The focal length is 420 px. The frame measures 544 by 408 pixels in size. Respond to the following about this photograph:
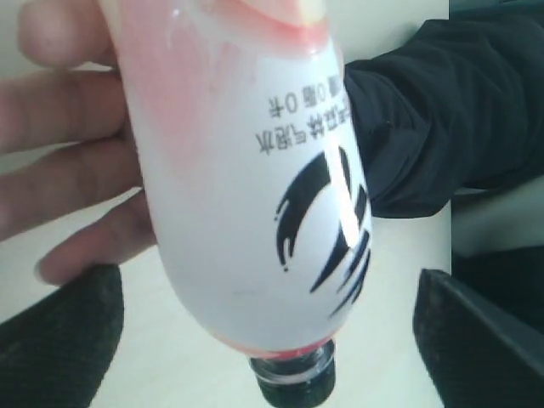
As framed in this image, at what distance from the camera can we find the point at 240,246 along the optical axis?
0.086 metres

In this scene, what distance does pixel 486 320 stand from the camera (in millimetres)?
88

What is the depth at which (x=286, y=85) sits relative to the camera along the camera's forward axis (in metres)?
0.080

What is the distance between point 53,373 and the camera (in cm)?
8.5

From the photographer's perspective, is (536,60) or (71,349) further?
(536,60)

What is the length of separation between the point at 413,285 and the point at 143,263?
1.227 ft

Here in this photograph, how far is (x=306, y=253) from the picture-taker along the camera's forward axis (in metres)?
0.087

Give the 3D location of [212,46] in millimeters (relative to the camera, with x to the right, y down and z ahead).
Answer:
(-11, -25, 77)

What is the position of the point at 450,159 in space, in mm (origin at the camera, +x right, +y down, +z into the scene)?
(137, -20, 320)

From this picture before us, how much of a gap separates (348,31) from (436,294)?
0.291 meters

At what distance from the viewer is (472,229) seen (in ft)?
1.890

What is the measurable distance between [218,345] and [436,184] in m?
0.199

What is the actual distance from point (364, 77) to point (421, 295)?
200 mm

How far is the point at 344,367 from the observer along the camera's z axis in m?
0.375

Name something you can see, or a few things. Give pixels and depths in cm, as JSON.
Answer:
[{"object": "bottle", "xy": [256, 170], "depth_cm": 8.1}]

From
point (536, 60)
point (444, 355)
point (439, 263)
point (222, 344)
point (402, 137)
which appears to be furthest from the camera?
point (439, 263)

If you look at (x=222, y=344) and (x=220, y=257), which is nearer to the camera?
(x=220, y=257)

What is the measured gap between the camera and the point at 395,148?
0.919ft
